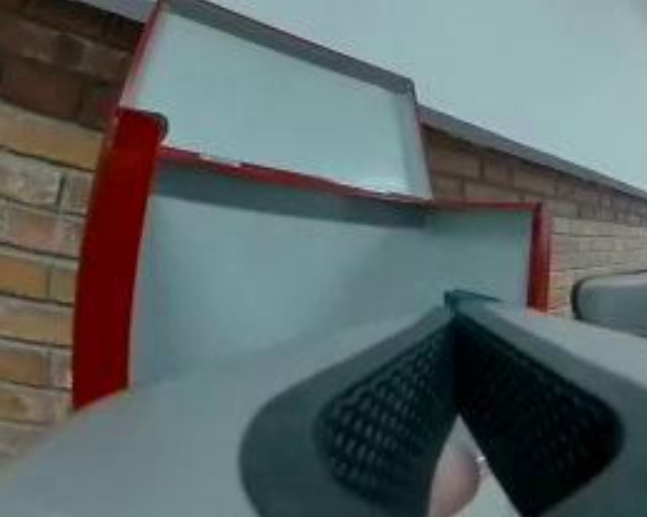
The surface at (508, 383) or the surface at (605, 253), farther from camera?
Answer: the surface at (605, 253)
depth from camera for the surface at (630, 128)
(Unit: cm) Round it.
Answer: about 103 centimetres
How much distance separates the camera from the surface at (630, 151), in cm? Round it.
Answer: about 105 centimetres
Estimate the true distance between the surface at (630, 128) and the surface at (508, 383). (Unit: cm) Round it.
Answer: about 150 centimetres
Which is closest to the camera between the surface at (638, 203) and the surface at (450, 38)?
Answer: the surface at (450, 38)
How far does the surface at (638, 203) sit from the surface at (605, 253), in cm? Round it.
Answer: about 47 centimetres
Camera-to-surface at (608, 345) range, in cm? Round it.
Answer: about 7 centimetres
